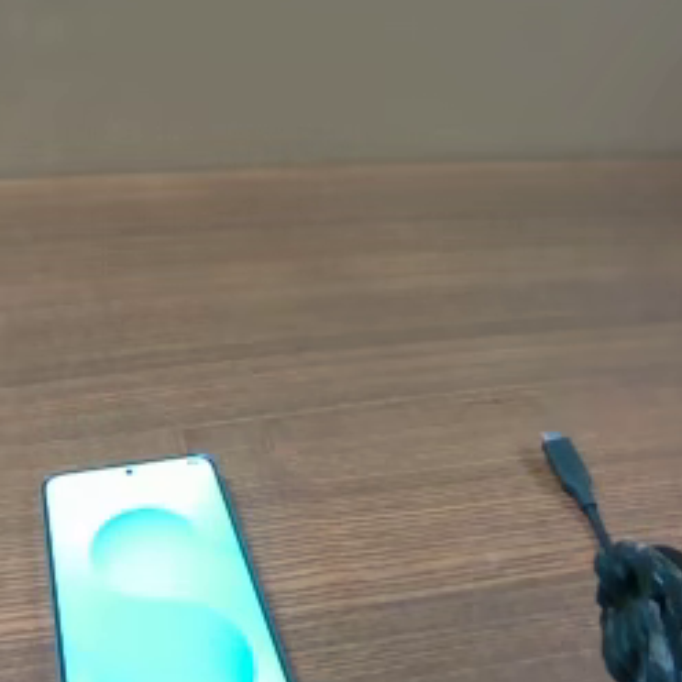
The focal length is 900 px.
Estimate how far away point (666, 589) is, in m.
0.09
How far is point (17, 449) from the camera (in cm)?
37.2
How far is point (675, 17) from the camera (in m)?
0.65
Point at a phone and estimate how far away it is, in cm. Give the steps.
Pixel: (169, 650)
Opposite edges: (58, 627), (264, 607)
Span in pixels = √((264 - 58)² + (627 - 607)²) = 207 px
True span ≈ 6.8 cm
Distance from the camera = focal length × true span / span in pixels = 900 × 6.8 / 207 = 29.6 cm
